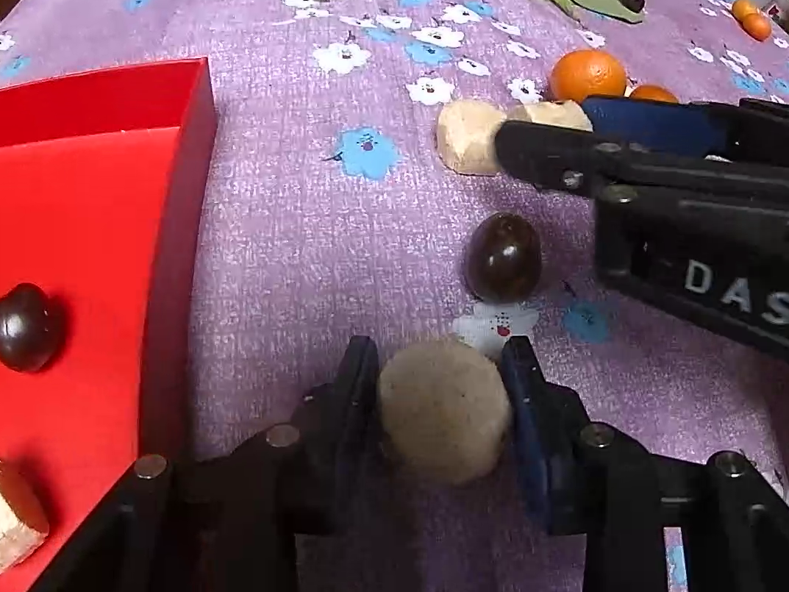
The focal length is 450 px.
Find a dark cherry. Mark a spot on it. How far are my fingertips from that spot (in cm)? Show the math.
Where the fingertips would meet: pixel (439, 349), depth ≈ 13.1 cm
Dark cherry: pixel (505, 258), depth ≈ 13.2 cm
Ahead = object depth - fingertip depth = 13.2 - 13.1 = 0.1 cm
Right of the fingertips ≈ 1.9 cm
Down from the fingertips ≈ -2.7 cm
Distance = √(ahead² + right² + down²) = √(0.1² + 1.9² + (-2.7)²) = 3.3 cm
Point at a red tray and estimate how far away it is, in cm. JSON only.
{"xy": [72, 185], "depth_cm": 14.0}
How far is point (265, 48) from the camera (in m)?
0.211
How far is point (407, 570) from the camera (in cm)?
9.3
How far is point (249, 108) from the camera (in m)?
0.184
